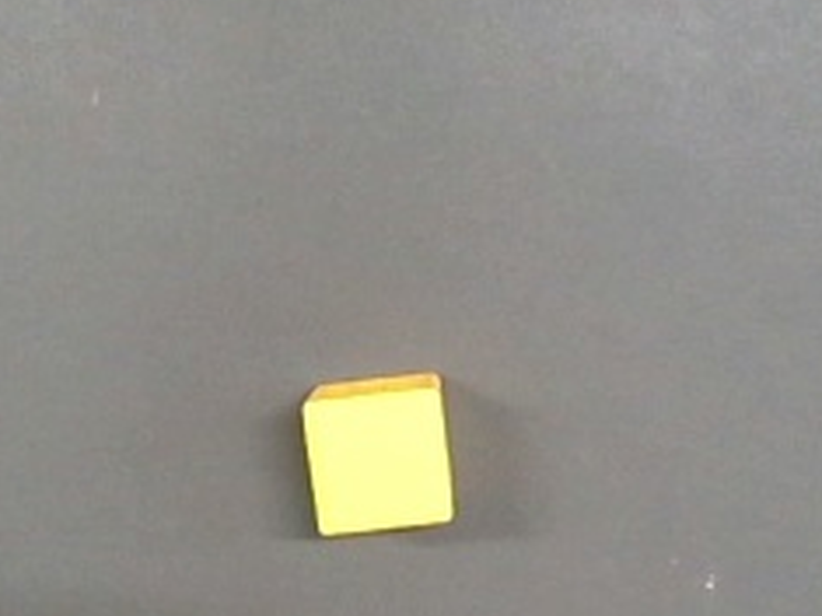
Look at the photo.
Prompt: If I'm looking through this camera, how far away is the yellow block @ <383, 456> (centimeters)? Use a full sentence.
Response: Measured from the camera, the yellow block @ <383, 456> is 49.8 cm away.

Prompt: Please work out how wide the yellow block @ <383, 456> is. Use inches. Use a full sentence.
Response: The width of the yellow block @ <383, 456> is 2.1 in.

